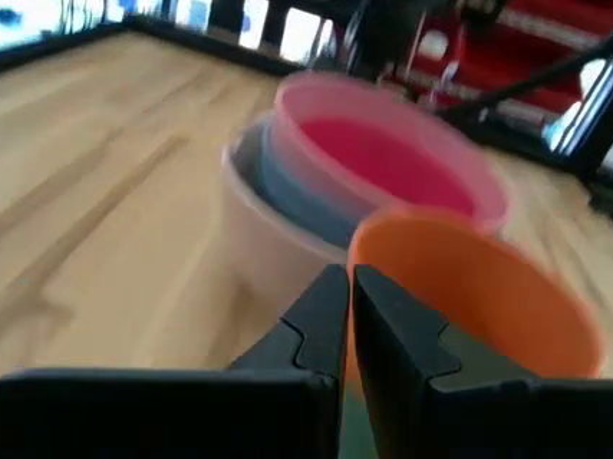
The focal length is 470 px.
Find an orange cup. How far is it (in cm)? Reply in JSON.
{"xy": [464, 273], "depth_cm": 17.4}
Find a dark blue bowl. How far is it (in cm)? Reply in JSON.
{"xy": [286, 192], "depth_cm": 23.4}
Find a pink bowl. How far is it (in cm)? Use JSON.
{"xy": [372, 152], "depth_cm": 33.4}
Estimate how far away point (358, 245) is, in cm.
14.6
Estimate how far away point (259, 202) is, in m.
0.224
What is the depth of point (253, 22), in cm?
100.7
